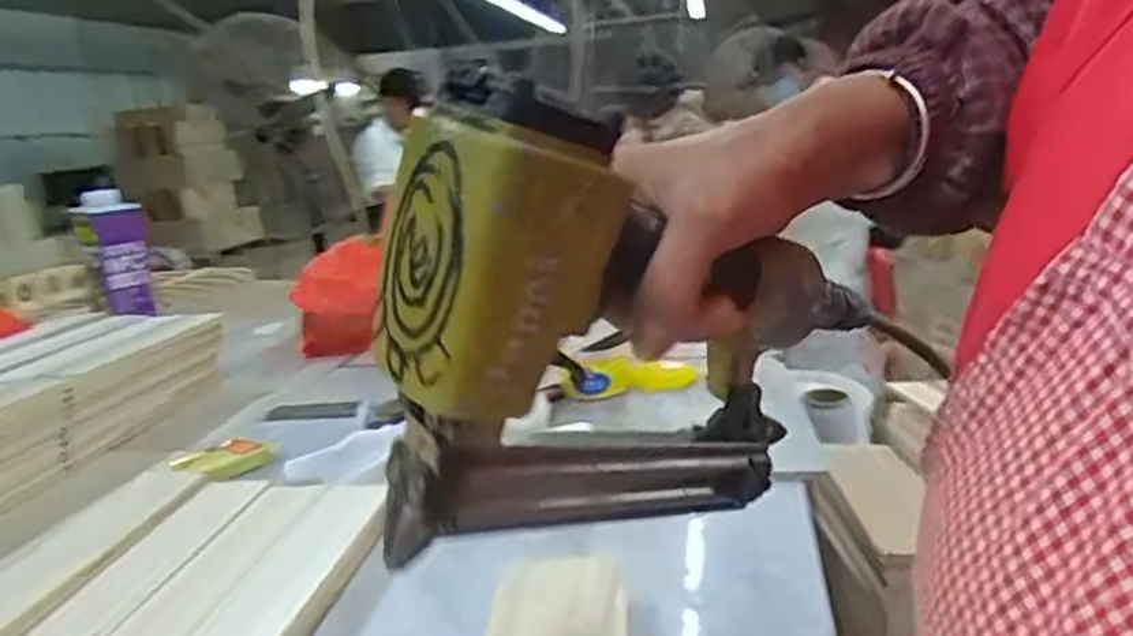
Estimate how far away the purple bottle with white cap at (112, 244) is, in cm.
121.4
